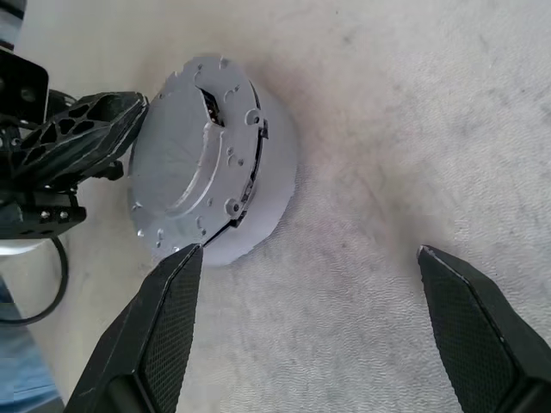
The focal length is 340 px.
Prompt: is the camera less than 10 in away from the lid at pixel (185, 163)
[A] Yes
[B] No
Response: A

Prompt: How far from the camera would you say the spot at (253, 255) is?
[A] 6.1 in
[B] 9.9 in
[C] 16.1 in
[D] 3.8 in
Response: A

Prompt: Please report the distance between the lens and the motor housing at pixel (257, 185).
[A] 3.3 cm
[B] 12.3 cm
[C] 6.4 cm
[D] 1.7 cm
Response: B

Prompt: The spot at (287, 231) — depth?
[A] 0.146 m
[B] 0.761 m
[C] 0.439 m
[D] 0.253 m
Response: A

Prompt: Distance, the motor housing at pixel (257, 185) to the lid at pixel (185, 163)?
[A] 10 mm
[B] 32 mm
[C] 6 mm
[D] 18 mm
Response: B

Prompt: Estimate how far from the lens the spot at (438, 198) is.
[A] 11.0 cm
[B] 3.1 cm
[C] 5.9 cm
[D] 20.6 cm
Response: A

